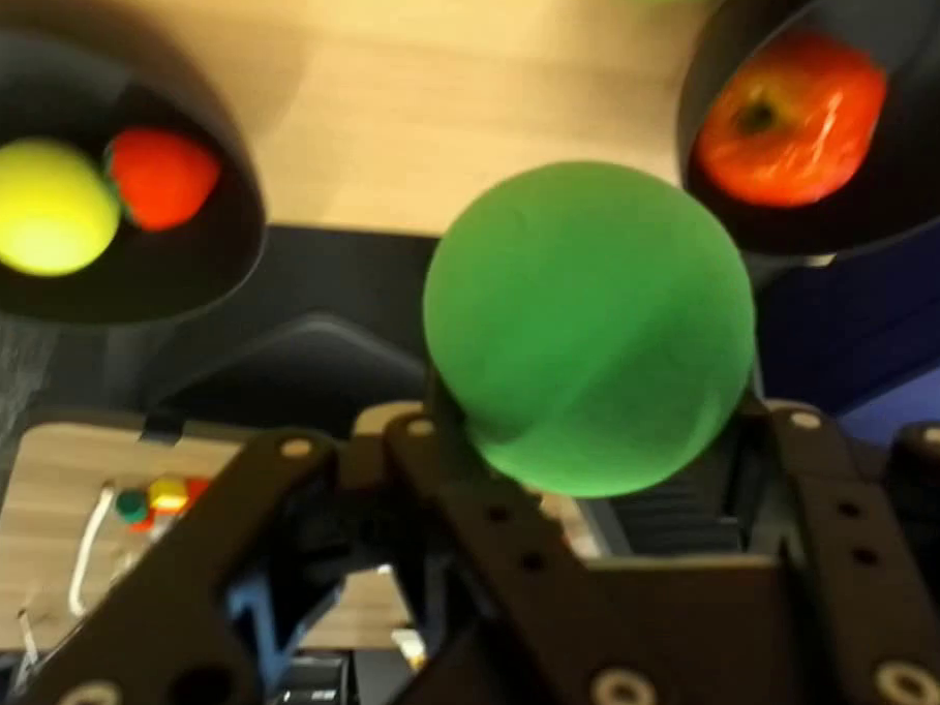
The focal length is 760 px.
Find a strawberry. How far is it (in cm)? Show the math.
Location: (167, 178)
Opposite edges: (141, 128), (190, 217)
Apparent size = sqrt((190 - 141)^2 + (217 - 128)^2) = 102 px
True size: about 4.4 cm
Distance = focal length * true size / apparent size = 760 * 4.4 / 102 = 32.8 cm
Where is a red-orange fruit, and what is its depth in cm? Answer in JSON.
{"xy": [791, 121], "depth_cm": 33.3}
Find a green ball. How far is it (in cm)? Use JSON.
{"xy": [589, 312], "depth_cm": 12.9}
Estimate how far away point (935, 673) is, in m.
0.071
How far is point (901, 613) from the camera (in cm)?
7.8
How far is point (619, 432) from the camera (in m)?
0.132
